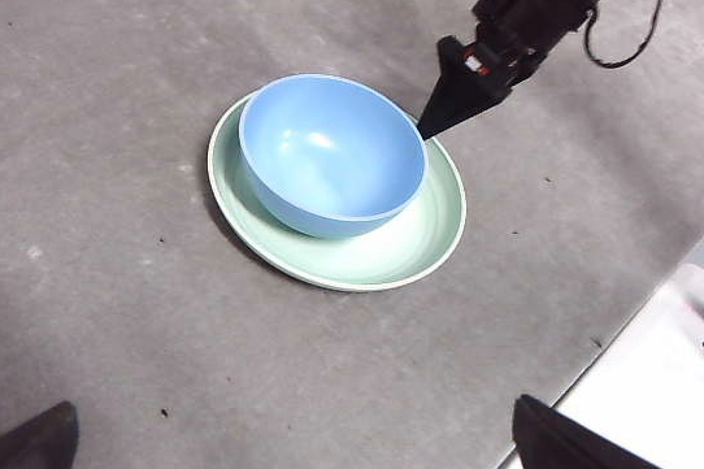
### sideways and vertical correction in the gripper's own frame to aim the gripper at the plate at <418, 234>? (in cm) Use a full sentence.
In the gripper frame, pointing the fingers straight at the plate at <418, 234> calls for a shift of 9.4 cm right and 6.2 cm down.

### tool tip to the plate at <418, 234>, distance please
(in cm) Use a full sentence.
The gap from the gripper tips to the plate at <418, 234> is around 35.8 cm.

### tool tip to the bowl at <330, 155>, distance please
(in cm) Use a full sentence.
The gap from the gripper tips to the bowl at <330, 155> is around 37.1 cm.

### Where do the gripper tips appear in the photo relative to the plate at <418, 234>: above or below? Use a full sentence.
The gripper tips appear below the plate at <418, 234> in the photo.

